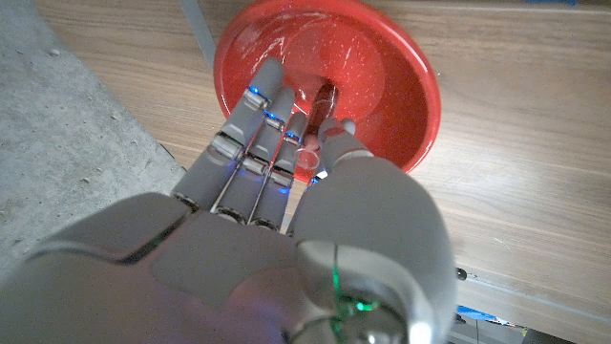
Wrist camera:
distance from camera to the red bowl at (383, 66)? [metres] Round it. 0.16 m
